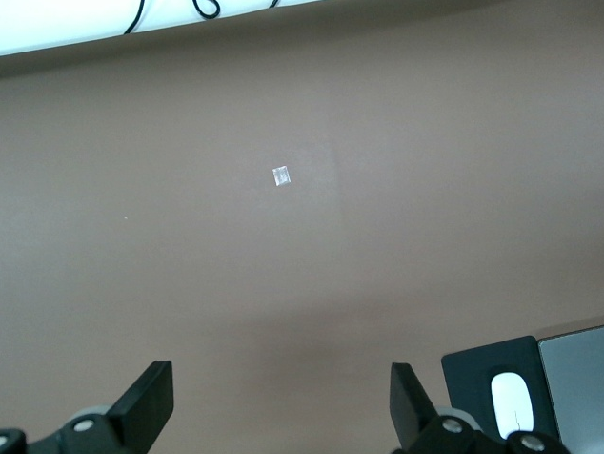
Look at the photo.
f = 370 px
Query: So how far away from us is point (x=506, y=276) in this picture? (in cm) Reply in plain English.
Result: From the viewpoint of this photo, point (x=506, y=276) is 61.2 cm away.
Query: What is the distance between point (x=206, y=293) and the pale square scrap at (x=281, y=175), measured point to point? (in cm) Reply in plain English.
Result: Point (x=206, y=293) and the pale square scrap at (x=281, y=175) sit about 23.9 cm from each other.
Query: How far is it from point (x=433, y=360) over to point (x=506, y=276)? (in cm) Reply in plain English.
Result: The actual distance between point (x=433, y=360) and point (x=506, y=276) is close to 18.7 cm.
